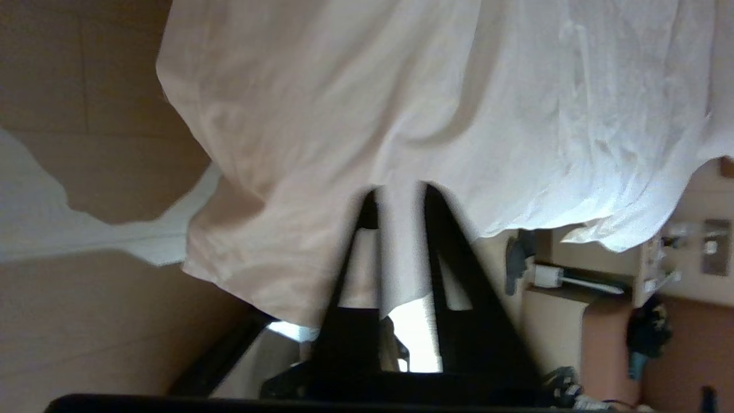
### What distance is the spot at (373, 93) from the camera at? Use m. Tell me briefly.
Roughly 0.298 m.

### How far does the camera sit from the spot at (49, 369)? Use m. Tell me briefly.
Depth: 0.615 m.

### Please estimate how far the spot at (373, 93) lies from the spot at (186, 57). Use m. Tell me briefly.
Just about 0.163 m.

### From where this photo was taken, how far away is the spot at (131, 42)? Use m. Answer in a sentence.
It's 0.640 m away.

